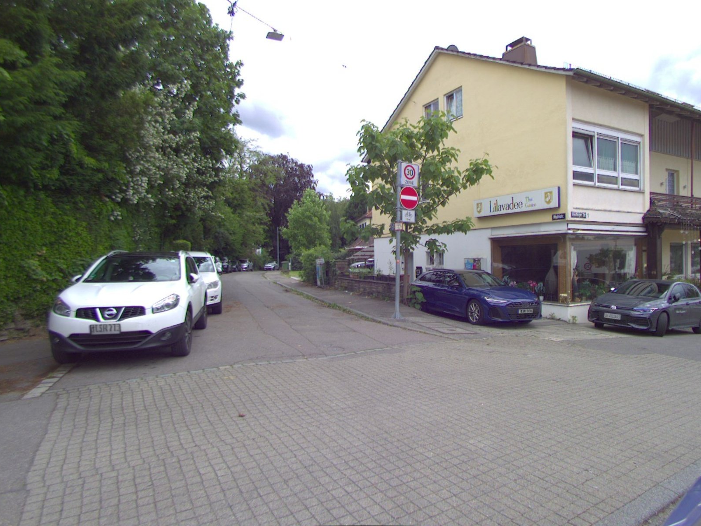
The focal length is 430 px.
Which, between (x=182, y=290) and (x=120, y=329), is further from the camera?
(x=182, y=290)

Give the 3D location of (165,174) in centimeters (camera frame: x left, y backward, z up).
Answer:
(564, -1351, 261)

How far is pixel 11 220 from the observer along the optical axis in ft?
25.5

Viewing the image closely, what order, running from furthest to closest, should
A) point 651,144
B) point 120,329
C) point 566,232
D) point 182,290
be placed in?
point 651,144 → point 566,232 → point 182,290 → point 120,329

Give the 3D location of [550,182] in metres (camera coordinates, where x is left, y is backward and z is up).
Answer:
(-6.15, -13.09, 2.37)

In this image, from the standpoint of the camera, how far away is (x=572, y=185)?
496 inches

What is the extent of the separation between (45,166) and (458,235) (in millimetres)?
13117

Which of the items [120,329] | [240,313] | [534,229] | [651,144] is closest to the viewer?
[120,329]

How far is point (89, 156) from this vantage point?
30.8 ft

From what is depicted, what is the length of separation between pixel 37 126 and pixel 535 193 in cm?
1246

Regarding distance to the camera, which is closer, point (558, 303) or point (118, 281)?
point (118, 281)

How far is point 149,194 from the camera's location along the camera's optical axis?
1192 centimetres

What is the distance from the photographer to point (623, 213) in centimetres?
1372

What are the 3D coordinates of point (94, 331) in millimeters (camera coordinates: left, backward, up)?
(3324, -5813, -861)

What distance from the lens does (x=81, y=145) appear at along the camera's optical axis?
935 centimetres

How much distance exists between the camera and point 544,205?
516 inches

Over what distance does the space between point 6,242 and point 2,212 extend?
0.50m

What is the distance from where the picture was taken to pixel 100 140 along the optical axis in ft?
31.4

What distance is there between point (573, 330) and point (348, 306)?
248 inches

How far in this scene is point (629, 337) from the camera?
10.0 meters

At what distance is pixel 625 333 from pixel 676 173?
12001mm

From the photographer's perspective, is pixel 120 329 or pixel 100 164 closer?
pixel 120 329

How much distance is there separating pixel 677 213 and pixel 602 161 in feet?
11.3
